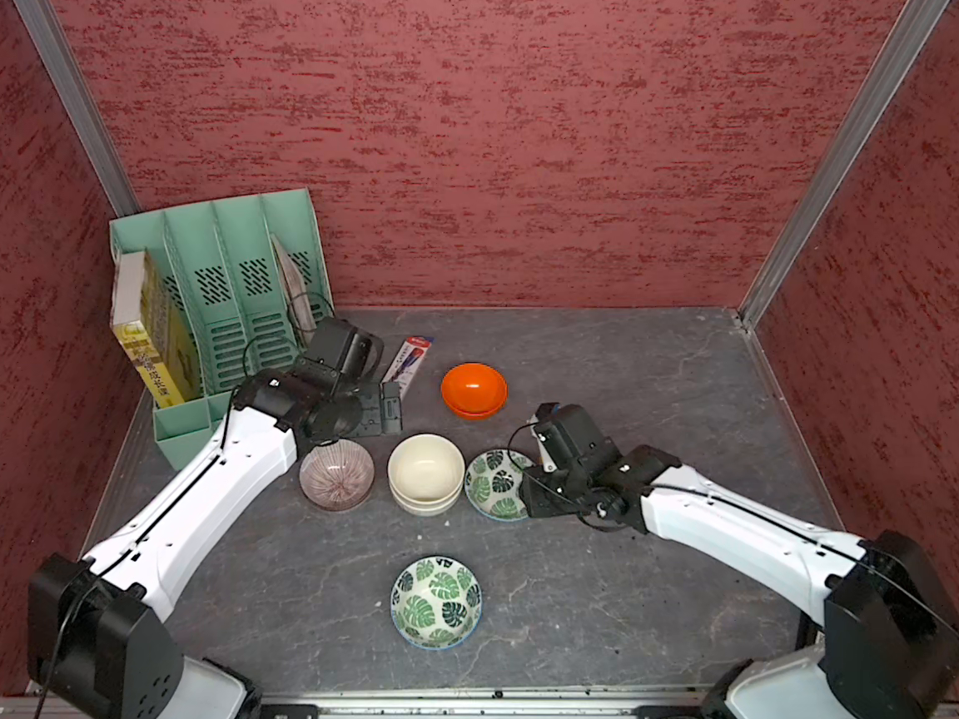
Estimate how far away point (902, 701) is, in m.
0.43
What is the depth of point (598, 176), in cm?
103.4
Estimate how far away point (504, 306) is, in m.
1.27
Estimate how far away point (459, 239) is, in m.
1.13
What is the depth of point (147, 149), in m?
1.00
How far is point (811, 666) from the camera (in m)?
0.53
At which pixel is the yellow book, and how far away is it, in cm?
(155, 327), 89.7 cm
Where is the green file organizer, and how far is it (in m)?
(241, 272), 1.139 m
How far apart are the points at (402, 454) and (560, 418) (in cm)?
32.7
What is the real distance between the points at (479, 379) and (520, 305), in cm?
27.0
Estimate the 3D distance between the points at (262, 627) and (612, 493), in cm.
53.5
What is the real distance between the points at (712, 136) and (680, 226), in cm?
18.0
